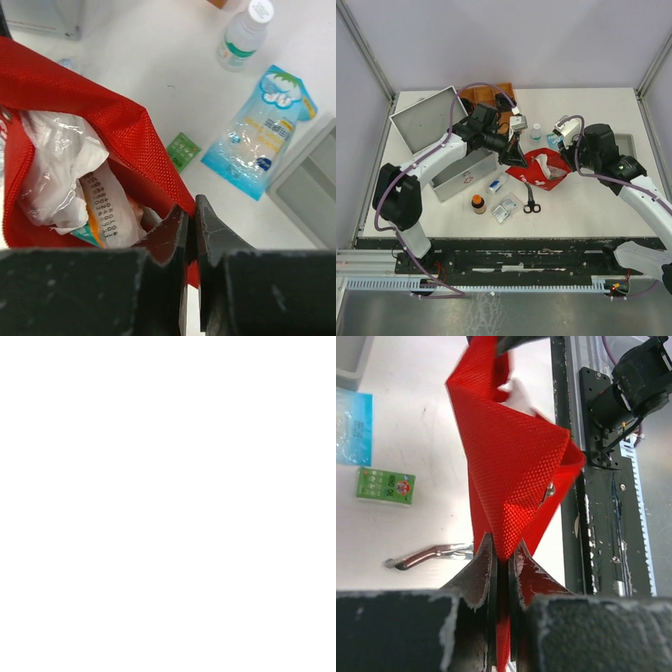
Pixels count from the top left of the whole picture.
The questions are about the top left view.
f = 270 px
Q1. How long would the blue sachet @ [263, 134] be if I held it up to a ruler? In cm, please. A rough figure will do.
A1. 17 centimetres

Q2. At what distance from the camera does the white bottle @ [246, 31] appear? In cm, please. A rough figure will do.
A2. 30 centimetres

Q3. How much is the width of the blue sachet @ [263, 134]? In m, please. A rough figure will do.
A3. 0.08 metres

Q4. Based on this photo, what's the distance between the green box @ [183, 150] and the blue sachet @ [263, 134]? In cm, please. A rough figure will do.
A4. 11 centimetres

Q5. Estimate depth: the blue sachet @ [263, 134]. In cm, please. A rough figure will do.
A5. 36 centimetres

